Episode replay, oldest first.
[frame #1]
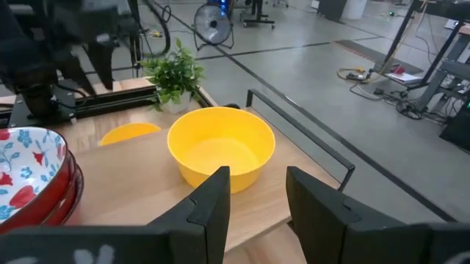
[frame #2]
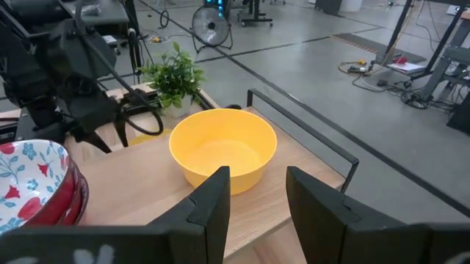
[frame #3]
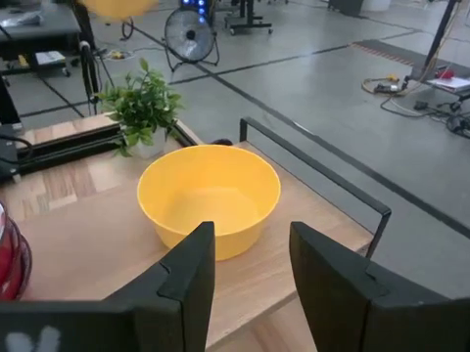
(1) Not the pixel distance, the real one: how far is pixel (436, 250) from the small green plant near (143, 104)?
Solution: 5.1 ft
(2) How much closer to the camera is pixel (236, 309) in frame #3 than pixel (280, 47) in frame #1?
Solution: 10.8 ft
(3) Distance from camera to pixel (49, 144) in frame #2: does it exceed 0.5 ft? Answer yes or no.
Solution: Yes
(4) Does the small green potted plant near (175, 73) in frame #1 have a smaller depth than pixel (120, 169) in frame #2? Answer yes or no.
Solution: No
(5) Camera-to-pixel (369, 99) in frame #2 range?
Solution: 7.8 ft
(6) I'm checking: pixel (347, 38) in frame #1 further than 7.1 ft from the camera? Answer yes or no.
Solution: Yes
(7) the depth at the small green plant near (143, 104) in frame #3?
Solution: 1.9 ft
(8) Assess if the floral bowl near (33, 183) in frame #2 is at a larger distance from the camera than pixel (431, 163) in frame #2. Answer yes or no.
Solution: No
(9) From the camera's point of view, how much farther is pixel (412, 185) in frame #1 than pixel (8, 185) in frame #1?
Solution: 4.6 ft
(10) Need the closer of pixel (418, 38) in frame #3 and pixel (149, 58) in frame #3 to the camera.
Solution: Pixel (149, 58) in frame #3
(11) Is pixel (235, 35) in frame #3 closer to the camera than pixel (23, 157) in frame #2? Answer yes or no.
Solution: No
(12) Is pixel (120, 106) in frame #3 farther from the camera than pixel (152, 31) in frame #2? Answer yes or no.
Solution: No
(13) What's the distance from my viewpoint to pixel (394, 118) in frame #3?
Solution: 8.3 ft
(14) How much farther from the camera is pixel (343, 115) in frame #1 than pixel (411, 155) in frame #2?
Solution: 1.6 ft
